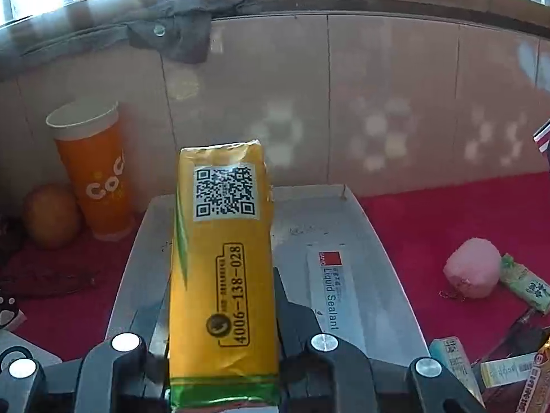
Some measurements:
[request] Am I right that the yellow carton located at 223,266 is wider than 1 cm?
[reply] Yes.
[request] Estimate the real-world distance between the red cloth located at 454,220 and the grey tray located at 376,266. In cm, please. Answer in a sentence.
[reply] Taking depth into account, the red cloth located at 454,220 and the grey tray located at 376,266 are 18.7 cm apart.
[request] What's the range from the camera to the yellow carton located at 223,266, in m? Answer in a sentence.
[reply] The range from the camera to the yellow carton located at 223,266 is 0.079 m.
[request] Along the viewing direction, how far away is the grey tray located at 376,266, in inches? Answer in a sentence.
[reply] Looking through the camera, the grey tray located at 376,266 is about 12.2 in away.
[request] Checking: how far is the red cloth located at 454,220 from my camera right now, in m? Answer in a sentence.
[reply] From the lens, the red cloth located at 454,220 is about 0.394 m away.
